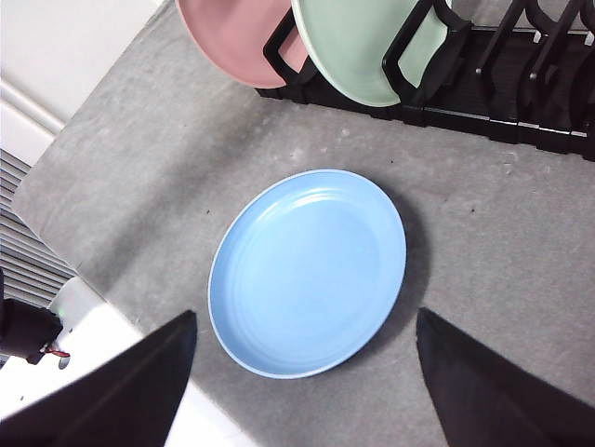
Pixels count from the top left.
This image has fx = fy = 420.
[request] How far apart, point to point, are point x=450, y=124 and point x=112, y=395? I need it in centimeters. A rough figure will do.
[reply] about 38 centimeters
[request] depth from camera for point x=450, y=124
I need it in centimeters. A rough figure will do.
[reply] about 39 centimeters
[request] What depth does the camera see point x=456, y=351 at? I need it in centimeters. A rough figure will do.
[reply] about 9 centimeters
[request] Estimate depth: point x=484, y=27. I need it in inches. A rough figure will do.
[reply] about 16 inches
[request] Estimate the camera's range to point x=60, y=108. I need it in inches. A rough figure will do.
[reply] about 56 inches
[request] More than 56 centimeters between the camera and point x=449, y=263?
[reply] nope
